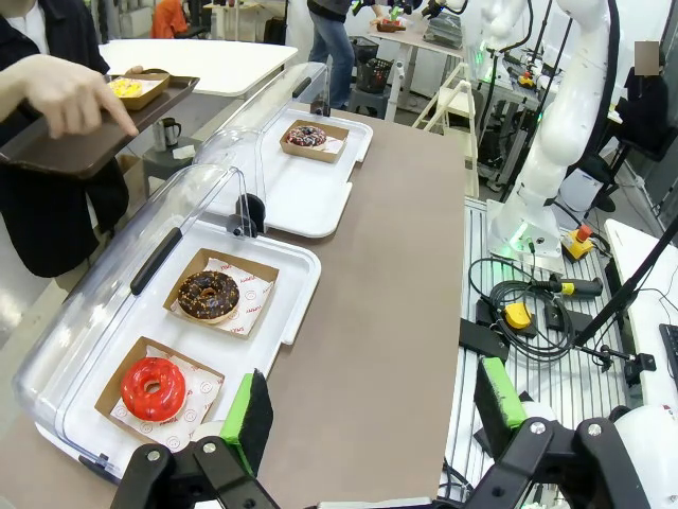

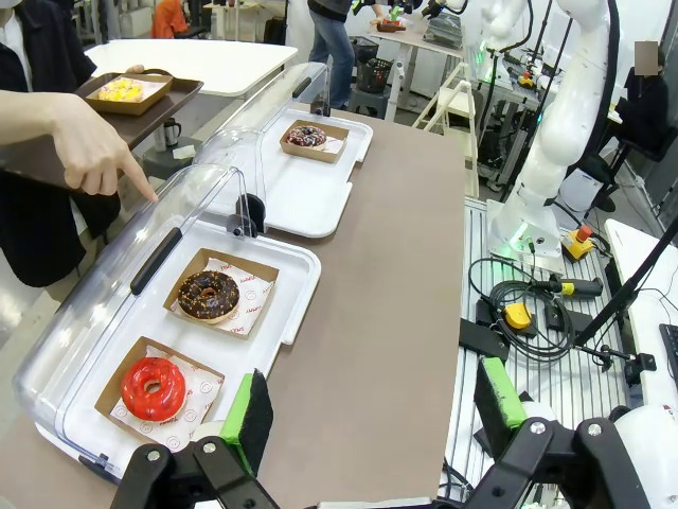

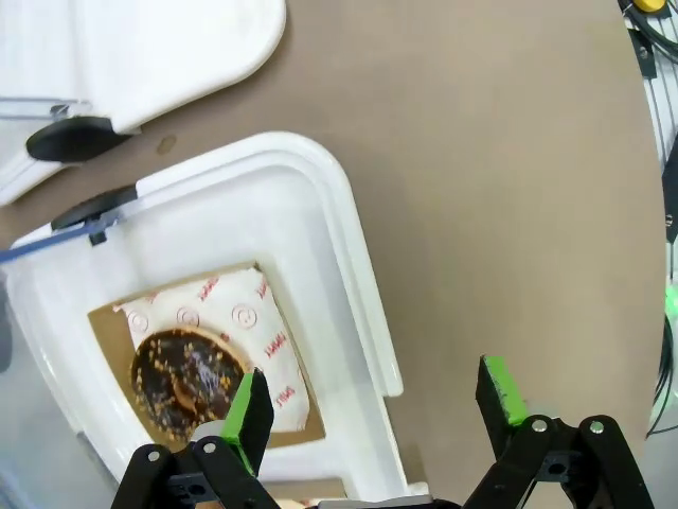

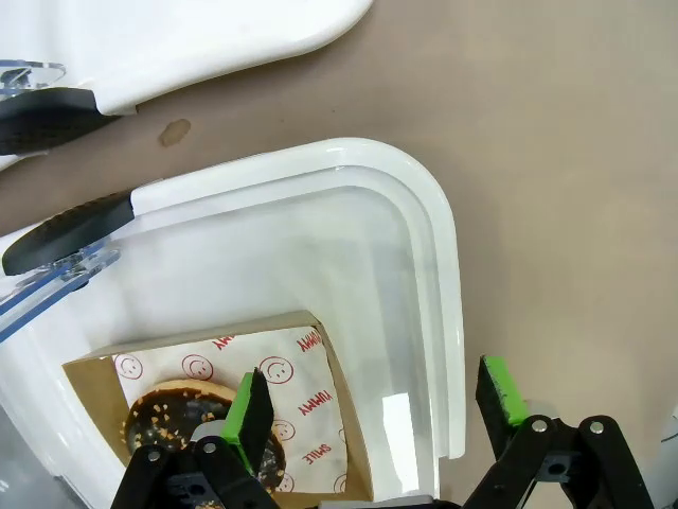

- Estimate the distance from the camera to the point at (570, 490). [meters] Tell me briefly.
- Around 0.08 metres.
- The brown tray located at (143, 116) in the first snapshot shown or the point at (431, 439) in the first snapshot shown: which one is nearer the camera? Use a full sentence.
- The point at (431, 439) in the first snapshot shown is closer to the camera.
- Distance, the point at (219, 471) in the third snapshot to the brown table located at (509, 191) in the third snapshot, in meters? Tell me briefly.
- Roughly 0.23 metres in a straight line.
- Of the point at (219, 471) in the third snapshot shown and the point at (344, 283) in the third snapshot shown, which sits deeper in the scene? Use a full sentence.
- The point at (344, 283) in the third snapshot shown is further away.
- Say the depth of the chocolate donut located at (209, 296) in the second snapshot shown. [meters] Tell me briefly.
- 0.56 metres or so.
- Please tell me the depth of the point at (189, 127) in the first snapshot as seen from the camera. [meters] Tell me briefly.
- I'd say 2.36 metres.
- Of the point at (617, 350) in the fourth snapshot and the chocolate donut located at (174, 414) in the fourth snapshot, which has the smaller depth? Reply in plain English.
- Going with the chocolate donut located at (174, 414) in the fourth snapshot.
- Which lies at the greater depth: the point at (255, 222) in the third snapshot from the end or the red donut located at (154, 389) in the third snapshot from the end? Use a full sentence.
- The point at (255, 222) in the third snapshot from the end sits farther back.
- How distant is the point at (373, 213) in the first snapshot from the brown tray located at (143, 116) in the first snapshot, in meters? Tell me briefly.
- Estimated: 0.49 metres.
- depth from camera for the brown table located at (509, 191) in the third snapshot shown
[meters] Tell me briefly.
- Approximately 0.23 metres.
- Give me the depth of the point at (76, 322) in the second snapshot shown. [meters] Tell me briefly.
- Around 0.33 metres.
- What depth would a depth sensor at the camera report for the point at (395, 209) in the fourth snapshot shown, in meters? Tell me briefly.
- 0.15 metres from the camera.
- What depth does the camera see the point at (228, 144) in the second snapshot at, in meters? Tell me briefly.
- The depth is 0.58 metres.
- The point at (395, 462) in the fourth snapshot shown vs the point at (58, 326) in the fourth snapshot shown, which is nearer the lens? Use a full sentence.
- The point at (58, 326) in the fourth snapshot shown is closer.
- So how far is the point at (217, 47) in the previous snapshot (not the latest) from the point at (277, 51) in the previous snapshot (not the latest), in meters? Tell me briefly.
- They're about 0.04 metres apart.
